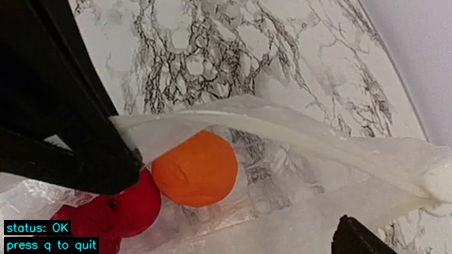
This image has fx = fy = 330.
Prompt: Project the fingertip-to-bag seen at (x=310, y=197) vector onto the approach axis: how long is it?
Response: approx. 19.5 cm

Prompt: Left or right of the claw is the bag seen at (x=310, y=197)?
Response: right

